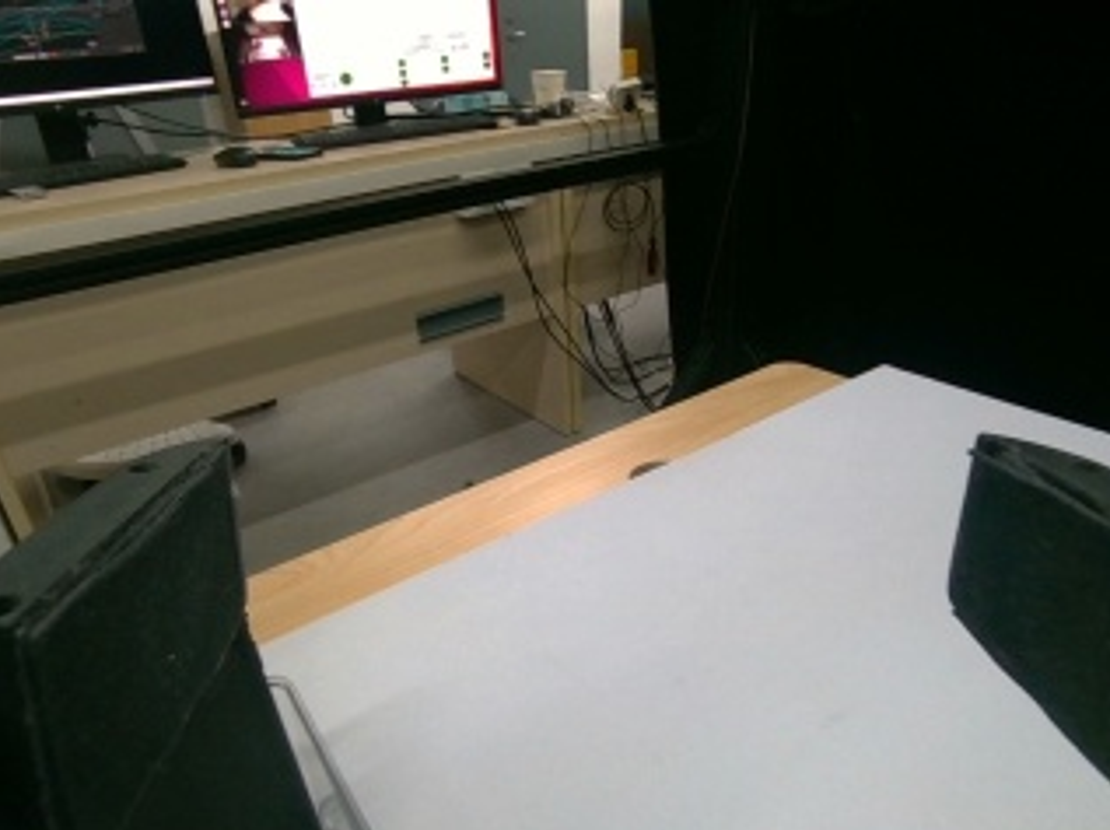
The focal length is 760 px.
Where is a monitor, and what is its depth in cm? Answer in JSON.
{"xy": [316, 54], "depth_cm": 159.5}
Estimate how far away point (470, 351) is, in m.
2.168
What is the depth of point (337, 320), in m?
1.477
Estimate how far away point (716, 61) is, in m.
1.337
